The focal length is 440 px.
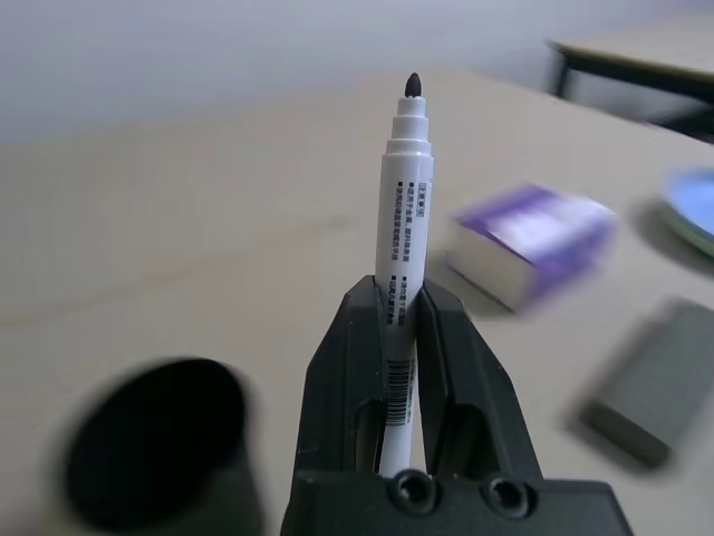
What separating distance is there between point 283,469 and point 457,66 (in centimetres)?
97.9

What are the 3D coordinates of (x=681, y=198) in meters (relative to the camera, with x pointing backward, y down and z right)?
(-0.491, -0.082, 0.369)

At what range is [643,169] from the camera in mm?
601

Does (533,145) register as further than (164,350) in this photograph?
Yes

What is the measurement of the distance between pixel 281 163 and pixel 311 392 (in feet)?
2.01

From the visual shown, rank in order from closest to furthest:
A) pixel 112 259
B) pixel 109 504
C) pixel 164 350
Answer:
pixel 109 504 < pixel 164 350 < pixel 112 259

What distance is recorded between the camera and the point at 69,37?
2.512 ft

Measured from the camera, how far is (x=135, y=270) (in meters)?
0.48

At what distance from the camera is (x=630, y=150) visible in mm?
647

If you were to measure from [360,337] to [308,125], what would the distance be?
73.3cm

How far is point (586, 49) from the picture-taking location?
3.487 feet

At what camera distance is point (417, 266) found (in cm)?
12.3

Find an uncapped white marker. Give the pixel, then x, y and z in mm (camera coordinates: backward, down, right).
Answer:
(404,247), at (-121, -6, 13)

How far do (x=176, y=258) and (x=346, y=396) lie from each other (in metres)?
0.46

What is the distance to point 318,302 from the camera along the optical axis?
0.43 metres

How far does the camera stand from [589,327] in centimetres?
38.6

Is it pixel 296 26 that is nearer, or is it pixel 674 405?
pixel 674 405

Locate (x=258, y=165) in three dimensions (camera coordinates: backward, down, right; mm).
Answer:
(-665, -159, -148)
